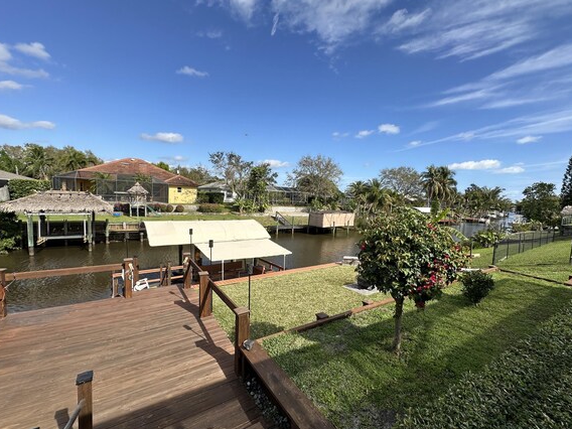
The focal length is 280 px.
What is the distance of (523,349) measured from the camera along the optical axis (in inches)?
106

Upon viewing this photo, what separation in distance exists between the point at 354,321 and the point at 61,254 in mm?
19068

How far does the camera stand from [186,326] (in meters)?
4.92

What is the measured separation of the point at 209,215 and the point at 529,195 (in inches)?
2480

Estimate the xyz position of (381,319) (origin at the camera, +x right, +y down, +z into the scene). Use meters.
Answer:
(2.23, 2.46, 6.44)

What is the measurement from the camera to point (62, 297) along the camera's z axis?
37.1ft

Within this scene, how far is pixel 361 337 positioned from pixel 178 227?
27.8 ft

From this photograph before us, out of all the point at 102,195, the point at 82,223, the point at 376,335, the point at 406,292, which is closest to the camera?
the point at 406,292

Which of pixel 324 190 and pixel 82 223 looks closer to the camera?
pixel 82 223

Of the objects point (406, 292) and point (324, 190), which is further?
point (324, 190)

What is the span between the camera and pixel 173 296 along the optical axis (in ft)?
20.7

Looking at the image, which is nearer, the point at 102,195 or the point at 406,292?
the point at 406,292

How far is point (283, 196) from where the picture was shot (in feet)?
150

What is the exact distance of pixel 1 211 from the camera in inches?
656

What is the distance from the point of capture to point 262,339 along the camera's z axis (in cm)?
534

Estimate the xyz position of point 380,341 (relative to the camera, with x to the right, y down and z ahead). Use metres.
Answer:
(1.85, 2.50, 5.39)

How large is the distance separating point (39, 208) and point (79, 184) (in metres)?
19.6

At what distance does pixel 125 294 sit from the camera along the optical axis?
19.9 ft

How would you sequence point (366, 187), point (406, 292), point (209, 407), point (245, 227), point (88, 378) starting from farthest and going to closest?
point (366, 187) → point (245, 227) → point (406, 292) → point (209, 407) → point (88, 378)

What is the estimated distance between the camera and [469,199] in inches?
2132

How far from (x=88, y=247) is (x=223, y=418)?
2084cm

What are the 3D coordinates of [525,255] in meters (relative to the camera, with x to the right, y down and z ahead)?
(12.48, 2.14, 14.14)

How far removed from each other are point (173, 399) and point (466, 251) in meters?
4.74
